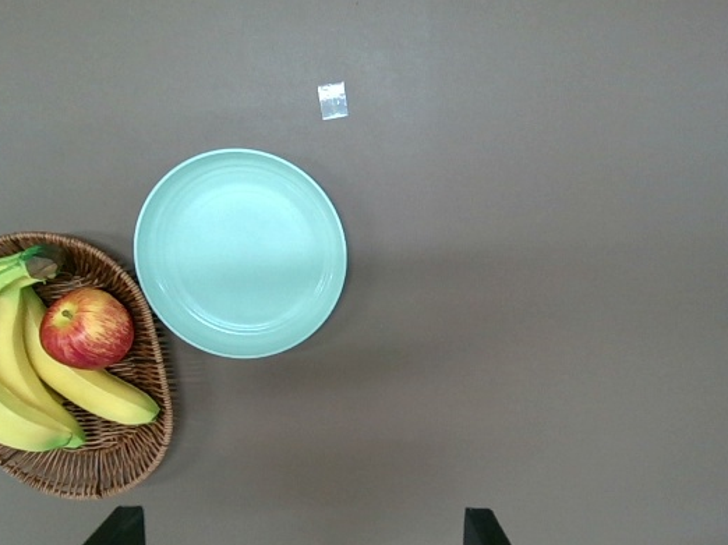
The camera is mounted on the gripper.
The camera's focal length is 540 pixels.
Prompt: Seen from the wrist camera, if the arm fetches the apple and brings it back to the gripper's starting point, is the trip out a move to the left?
Response: yes

Prompt: If the apple were dragged vertically to the bottom of the photo, would the bottom-right quarter contain it?
Response: no

